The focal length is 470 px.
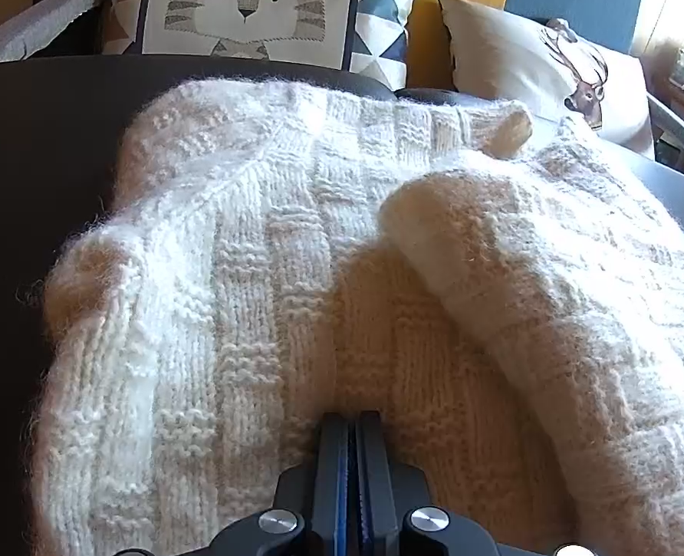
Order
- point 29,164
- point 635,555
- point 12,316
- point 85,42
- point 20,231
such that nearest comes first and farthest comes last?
point 635,555
point 12,316
point 20,231
point 29,164
point 85,42

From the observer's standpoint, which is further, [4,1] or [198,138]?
[4,1]

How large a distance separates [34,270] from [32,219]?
0.113 ft

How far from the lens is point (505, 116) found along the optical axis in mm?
254

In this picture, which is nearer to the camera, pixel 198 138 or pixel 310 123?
pixel 198 138

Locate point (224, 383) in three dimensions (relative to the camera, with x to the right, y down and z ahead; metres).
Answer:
(-0.028, 0.025, 0.109)

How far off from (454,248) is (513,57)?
2.382 feet

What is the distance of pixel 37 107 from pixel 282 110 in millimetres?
186

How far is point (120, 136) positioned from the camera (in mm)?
233

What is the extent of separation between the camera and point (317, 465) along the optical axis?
0.10 metres

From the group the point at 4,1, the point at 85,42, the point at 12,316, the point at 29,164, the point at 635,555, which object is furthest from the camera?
the point at 4,1

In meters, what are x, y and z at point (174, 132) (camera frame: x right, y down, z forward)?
(-0.063, -0.056, 0.165)

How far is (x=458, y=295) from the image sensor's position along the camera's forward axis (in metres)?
0.12

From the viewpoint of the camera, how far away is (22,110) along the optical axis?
24.2 centimetres

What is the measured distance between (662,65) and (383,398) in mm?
1666

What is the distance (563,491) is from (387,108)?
8.00 inches

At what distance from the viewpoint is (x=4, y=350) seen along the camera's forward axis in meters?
0.13

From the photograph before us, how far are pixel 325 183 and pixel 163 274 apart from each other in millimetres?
72

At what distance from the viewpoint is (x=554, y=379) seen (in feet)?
0.34

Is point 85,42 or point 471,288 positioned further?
point 85,42

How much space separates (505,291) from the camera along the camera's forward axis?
0.378 feet

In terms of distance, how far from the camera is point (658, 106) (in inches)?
32.38

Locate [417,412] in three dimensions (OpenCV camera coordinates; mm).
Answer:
(19, 34, 116)
